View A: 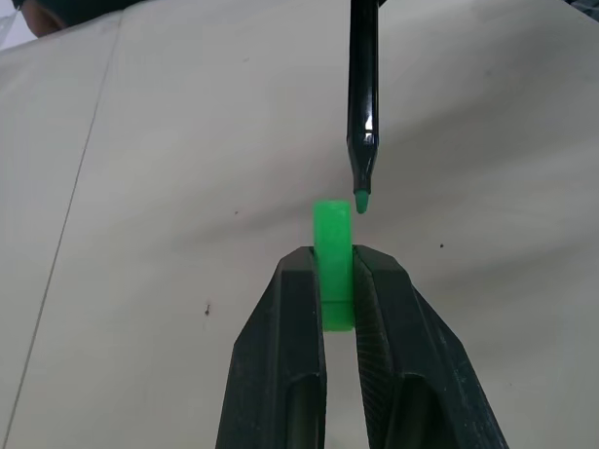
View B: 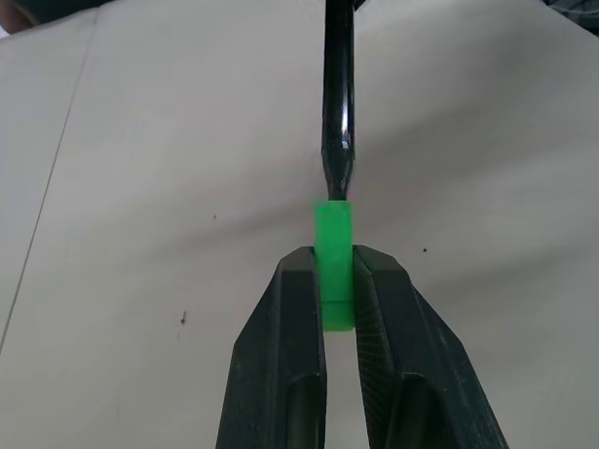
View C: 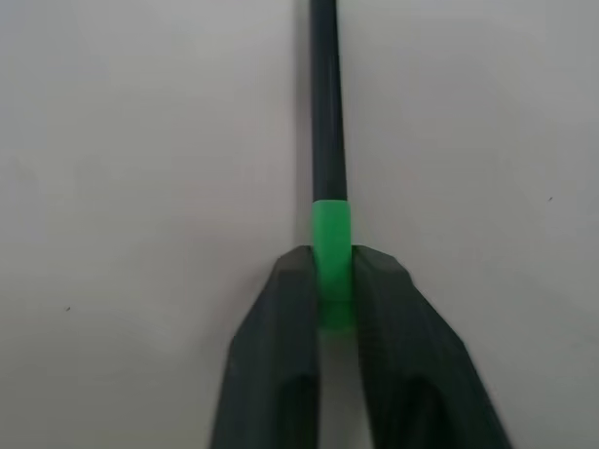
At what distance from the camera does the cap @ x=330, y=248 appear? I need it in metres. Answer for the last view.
About 0.089 m

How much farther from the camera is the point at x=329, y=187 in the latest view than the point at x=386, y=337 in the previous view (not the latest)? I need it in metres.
0.030 m

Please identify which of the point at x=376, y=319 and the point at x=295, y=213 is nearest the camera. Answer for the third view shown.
The point at x=376, y=319

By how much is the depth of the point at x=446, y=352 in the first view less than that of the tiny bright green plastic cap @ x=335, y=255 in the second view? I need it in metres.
0.031 m

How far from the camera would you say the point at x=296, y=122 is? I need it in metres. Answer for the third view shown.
About 0.110 m

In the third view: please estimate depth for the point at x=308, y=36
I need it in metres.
About 0.118 m

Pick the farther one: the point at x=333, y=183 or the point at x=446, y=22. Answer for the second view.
The point at x=446, y=22

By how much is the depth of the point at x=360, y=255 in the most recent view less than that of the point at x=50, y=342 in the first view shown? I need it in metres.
0.122 m

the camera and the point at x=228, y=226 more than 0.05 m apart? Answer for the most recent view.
Yes

